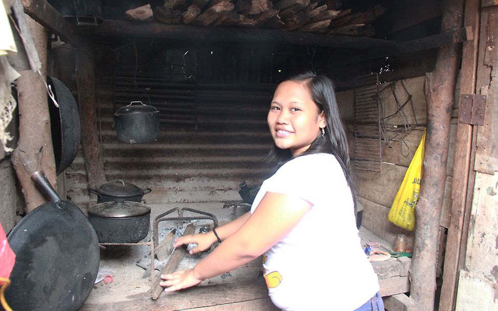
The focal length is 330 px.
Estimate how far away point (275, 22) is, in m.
3.215
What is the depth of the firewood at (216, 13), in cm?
285.9
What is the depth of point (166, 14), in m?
3.027
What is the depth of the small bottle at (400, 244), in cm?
345.9
